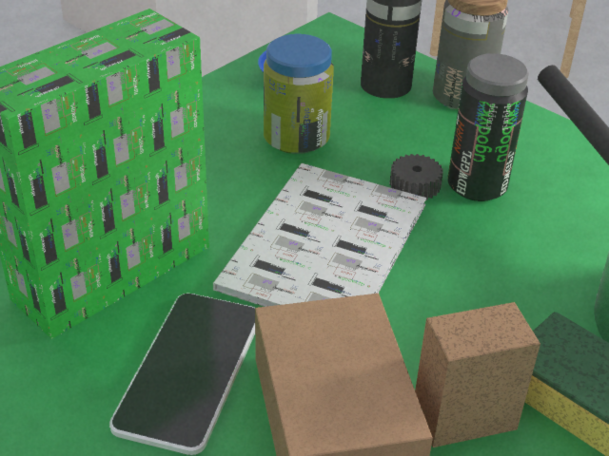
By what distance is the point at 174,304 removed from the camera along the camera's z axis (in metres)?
0.839

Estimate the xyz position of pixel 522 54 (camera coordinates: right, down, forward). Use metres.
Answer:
(0.652, -0.518, 2.907)

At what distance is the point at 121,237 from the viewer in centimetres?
81.3

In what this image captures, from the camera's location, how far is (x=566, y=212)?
0.965m

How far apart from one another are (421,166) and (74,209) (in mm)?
373

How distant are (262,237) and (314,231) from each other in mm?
50

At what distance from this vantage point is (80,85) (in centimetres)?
70.6

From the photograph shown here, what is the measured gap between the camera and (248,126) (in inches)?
41.85

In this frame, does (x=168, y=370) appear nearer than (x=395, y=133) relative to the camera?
Yes

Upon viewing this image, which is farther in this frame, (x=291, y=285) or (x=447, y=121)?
(x=447, y=121)

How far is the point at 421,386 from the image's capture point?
0.745 metres

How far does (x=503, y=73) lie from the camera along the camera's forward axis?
35.27 inches

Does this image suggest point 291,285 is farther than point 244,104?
No

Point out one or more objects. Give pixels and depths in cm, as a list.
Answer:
- box (101, 167): 75.8 cm
- gear (417, 175): 97.0 cm

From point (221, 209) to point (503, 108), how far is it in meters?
0.286

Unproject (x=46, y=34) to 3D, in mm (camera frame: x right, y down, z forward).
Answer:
(-772, -579, 2913)

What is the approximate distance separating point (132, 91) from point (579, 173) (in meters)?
0.501

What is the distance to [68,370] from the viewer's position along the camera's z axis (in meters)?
0.789
